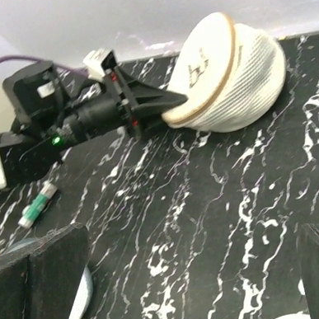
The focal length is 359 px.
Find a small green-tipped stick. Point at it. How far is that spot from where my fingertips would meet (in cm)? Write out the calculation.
Where the fingertips would meet: pixel (191, 230), depth ≈ 14.9 cm
Small green-tipped stick: pixel (37, 206), depth ≈ 59.0 cm
Ahead = object depth - fingertip depth = 59.0 - 14.9 = 44.1 cm
Right of the fingertips ≈ -28.0 cm
Down from the fingertips ≈ 1.2 cm
Total distance = sqrt(ahead^2 + right^2 + down^2) = sqrt(44.1^2 + (-28.0)^2 + 1.2^2) = 52.3 cm
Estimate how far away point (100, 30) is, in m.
0.708
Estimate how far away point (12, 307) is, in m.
0.088
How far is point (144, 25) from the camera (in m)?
0.657
